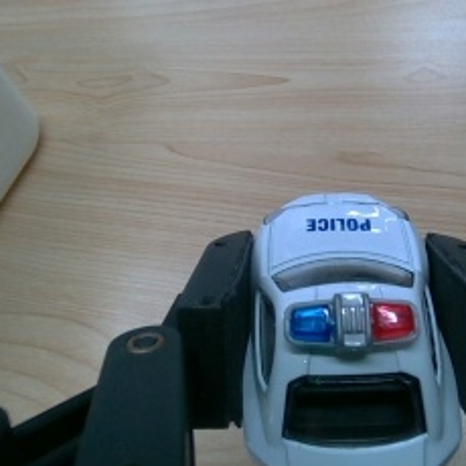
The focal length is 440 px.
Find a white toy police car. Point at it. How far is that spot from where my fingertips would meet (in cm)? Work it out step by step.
Where the fingertips would meet: at (335, 268), depth ~ 11.2 cm
White toy police car: at (351, 404), depth ~ 7.7 cm
Forward = object depth - fingertip depth = 7.7 - 11.2 = -3.5 cm
Right of the fingertips ~ 0.0 cm
Down from the fingertips ~ 2.2 cm
Distance = sqrt(forward**2 + right**2 + down**2) = sqrt((-3.5)**2 + 0.0**2 + 2.2**2) = 4.1 cm
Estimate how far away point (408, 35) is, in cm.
24.7
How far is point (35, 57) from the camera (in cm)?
28.7
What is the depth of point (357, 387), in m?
0.08
